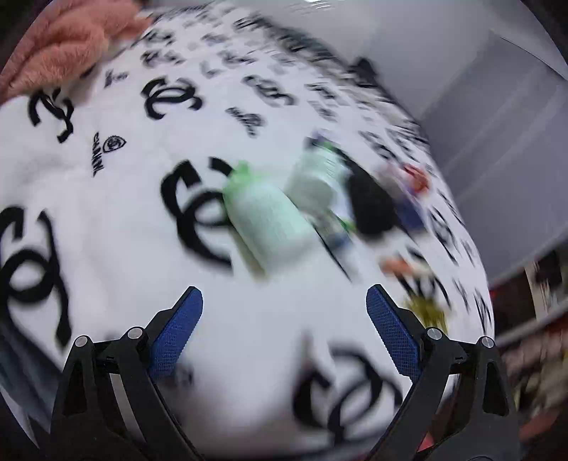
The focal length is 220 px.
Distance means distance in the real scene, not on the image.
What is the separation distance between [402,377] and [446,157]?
223.4 cm

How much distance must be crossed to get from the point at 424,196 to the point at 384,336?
15.61 inches

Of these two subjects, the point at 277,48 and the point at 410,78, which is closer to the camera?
the point at 277,48

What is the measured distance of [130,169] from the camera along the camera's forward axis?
0.149 m

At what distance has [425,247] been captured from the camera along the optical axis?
28.7 centimetres

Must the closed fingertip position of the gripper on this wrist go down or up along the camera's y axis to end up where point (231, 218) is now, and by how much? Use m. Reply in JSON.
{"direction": "up", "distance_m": 0.043}

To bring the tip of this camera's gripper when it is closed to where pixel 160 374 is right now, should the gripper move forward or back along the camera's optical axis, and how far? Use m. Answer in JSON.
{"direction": "back", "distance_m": 0.072}

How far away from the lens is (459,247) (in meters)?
0.366

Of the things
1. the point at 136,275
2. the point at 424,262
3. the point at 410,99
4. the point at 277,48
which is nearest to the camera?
the point at 136,275

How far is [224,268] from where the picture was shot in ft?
0.475

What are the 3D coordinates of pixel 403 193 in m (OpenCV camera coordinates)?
(0.149, -0.047, 0.246)

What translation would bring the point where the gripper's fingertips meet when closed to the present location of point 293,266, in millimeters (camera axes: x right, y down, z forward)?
(6, -6, 43)

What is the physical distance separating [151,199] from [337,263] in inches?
6.69

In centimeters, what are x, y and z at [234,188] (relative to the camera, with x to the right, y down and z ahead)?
(-3.9, -3.2, 16.2)

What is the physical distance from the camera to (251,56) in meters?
0.430

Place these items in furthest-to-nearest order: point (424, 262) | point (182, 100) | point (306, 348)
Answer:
point (424, 262), point (182, 100), point (306, 348)

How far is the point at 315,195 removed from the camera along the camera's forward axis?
20.6 cm

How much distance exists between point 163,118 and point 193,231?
156 millimetres

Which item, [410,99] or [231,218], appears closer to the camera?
[231,218]

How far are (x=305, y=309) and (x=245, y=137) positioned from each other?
7.61 inches

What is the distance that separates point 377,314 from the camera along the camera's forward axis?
96 millimetres

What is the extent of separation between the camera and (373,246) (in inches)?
9.23

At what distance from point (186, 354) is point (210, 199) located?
0.119m

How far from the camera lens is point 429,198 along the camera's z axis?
388 mm

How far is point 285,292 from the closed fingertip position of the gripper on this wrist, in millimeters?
29

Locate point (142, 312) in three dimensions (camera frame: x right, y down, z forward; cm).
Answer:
(-8.6, 4.9, 10.3)
